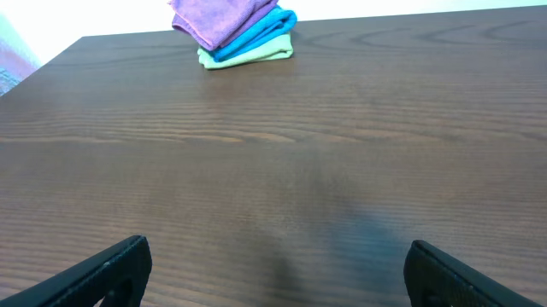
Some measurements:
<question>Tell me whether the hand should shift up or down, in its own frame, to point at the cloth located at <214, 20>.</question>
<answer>In the gripper's frame, pointing straight at the cloth located at <214, 20> requires the gripper to move up.</answer>
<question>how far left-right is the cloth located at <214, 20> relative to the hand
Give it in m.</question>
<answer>Roughly 0.094 m to the left for the cloth located at <214, 20>.</answer>
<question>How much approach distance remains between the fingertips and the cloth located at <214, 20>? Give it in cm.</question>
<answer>Approximately 38.7 cm.</answer>
